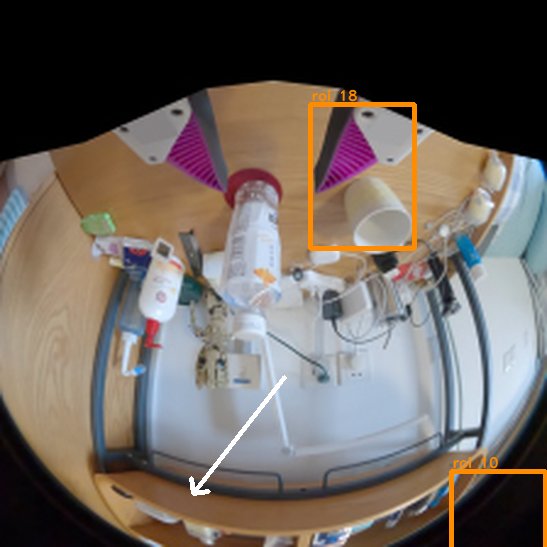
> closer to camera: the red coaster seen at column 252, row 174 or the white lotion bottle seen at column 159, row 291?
That's the red coaster.
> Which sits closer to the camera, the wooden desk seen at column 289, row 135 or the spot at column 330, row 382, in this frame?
That's the wooden desk seen at column 289, row 135.
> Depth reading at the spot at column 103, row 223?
About 30.5 cm.
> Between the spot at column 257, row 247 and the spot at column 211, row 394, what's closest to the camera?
the spot at column 257, row 247
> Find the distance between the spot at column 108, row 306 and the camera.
38.2 cm from the camera.
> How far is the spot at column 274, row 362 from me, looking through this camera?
It's about 50.3 cm away.
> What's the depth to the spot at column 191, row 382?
48.2 cm.
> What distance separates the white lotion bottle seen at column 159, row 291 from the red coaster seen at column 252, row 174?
roughly 26.3 cm
